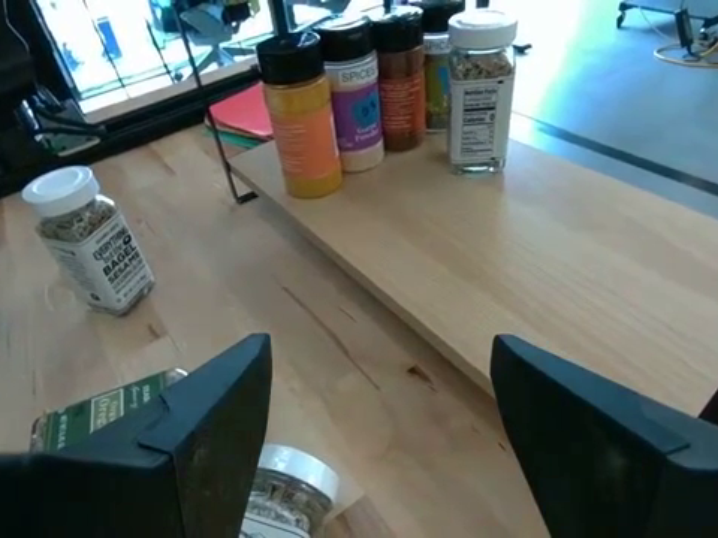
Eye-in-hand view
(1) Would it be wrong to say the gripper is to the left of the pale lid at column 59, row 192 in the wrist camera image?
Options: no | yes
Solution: yes
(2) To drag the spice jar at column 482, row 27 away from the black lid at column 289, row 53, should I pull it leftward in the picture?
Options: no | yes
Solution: no
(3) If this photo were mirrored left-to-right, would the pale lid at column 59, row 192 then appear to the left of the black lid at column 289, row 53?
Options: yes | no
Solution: no
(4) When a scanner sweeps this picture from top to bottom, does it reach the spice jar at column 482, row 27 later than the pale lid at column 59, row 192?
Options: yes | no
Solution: no
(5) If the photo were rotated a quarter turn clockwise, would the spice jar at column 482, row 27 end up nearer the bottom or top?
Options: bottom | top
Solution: bottom
